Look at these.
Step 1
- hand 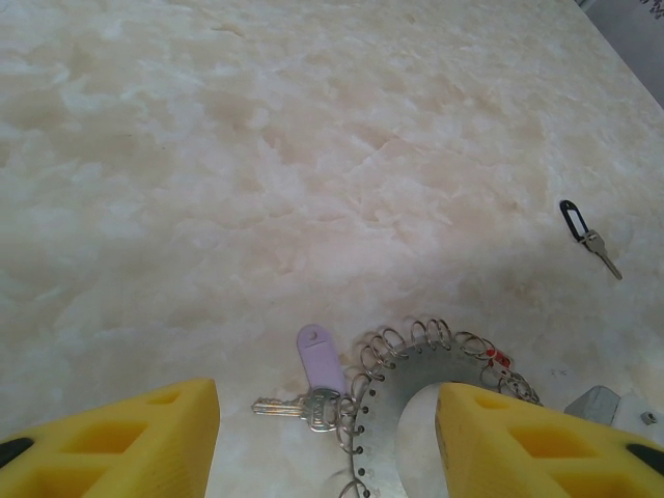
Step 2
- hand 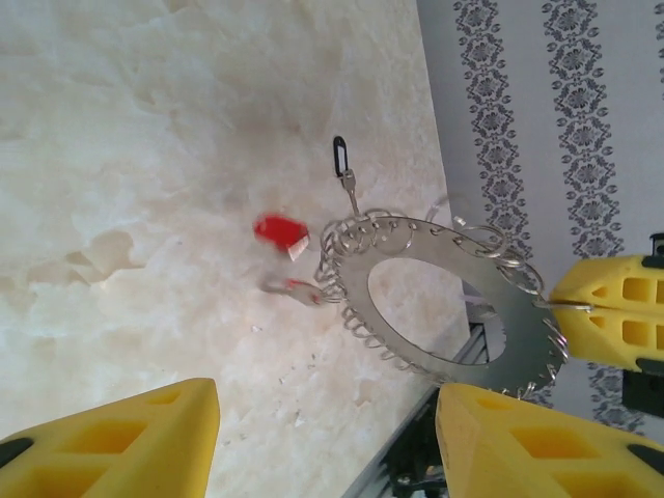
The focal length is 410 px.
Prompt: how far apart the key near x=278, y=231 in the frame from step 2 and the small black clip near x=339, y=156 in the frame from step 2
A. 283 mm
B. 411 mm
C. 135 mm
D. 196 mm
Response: C. 135 mm

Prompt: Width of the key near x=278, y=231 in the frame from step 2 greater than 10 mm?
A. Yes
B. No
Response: A. Yes

